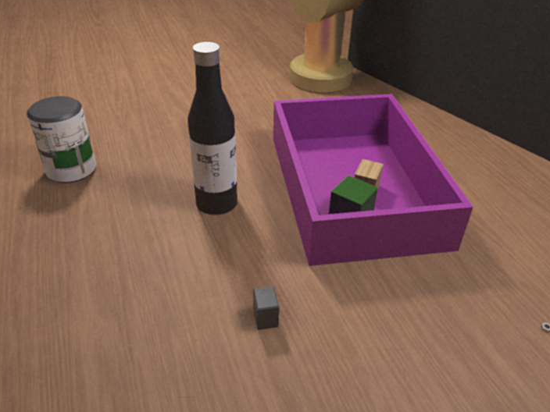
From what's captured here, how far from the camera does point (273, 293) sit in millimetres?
554

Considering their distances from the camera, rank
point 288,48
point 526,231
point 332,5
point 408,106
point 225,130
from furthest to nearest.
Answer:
point 288,48 > point 408,106 > point 332,5 > point 526,231 > point 225,130

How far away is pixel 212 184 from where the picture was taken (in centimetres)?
67.6

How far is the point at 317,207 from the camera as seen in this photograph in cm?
72.1

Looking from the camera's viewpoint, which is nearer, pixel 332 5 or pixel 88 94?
pixel 332 5

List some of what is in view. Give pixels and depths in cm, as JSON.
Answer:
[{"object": "block", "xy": [352, 197], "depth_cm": 66.7}, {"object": "bottle", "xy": [212, 136], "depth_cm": 62.9}, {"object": "can", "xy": [62, 138], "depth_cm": 71.1}]

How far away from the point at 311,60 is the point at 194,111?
444 mm

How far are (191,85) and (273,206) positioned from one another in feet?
1.37

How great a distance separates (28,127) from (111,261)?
0.39 meters

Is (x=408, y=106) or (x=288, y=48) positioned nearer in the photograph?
(x=408, y=106)

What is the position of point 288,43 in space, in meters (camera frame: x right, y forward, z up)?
(0.033, 1.203, 0.389)

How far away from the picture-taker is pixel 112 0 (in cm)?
142.5

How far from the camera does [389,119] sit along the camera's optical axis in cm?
84.0

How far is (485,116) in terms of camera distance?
892 mm

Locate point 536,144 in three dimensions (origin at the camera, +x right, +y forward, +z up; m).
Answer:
(0.434, 0.837, 0.102)

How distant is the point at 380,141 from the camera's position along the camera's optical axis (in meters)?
0.86

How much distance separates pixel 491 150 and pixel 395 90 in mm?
252

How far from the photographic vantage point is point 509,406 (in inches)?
19.52
